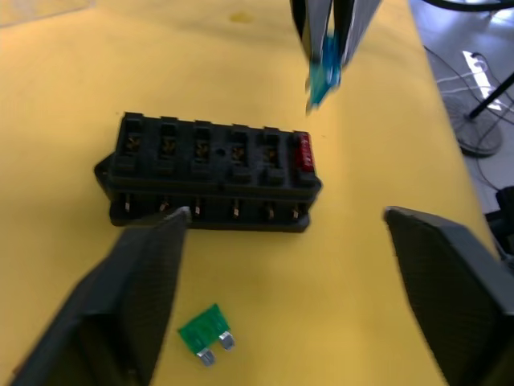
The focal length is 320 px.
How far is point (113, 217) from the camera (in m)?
0.138
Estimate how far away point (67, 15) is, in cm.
21.3
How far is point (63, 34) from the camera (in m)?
0.203
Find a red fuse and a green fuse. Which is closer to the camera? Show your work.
Red fuse: at (303, 152), depth: about 15.1 cm
Green fuse: at (205, 334), depth: about 12.3 cm
Compare the depths: 12.3 < 15.1
Closer to the camera: green fuse
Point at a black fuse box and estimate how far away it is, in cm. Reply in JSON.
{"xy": [213, 172], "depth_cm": 13.9}
